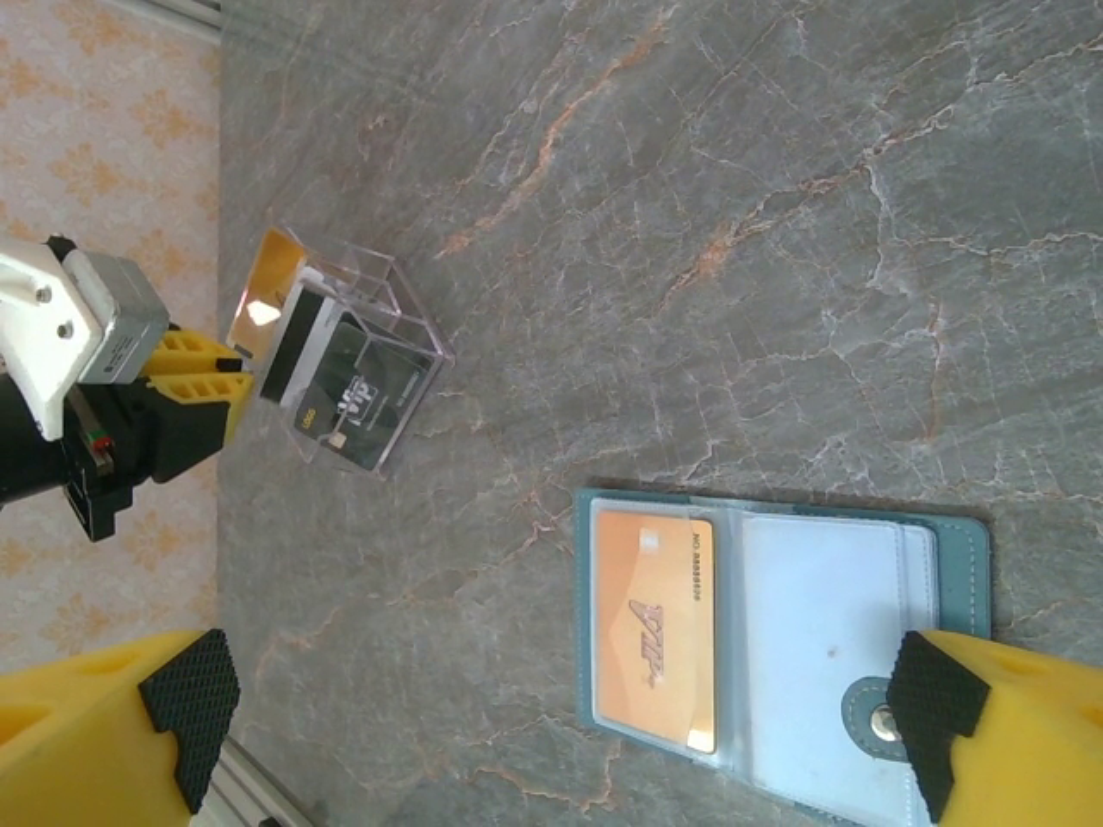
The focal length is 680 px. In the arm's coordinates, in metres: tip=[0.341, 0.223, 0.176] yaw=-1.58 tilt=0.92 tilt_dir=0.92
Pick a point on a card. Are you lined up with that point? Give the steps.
Card: pixel (652, 559)
Spot straight below the gripper: (931, 542)
Error right in the picture ≈ -0.099 m
Error up in the picture ≈ -0.016 m
Picture right, in the arm's axes = (cos(yaw), sin(yaw)) = (cos(-1.58), sin(-1.58)) = (-0.009, -1.000)
Picture up, in the arm's axes = (-sin(yaw), cos(yaw)) = (1.000, -0.009)
Move = error right × picture right + error up × picture up = -0.099 × (-0.009, -1.000) + (-0.016) × (1.000, -0.009) = (-0.015, 0.099) m
Target = tip + move = (0.341, 0.223) + (-0.015, 0.099) = (0.326, 0.322) m
Length of the move = √((-0.015)² + 0.099²) = 0.100 m
Lined up (within 0.02 m)? 0.100 ≥ 0.02, so no
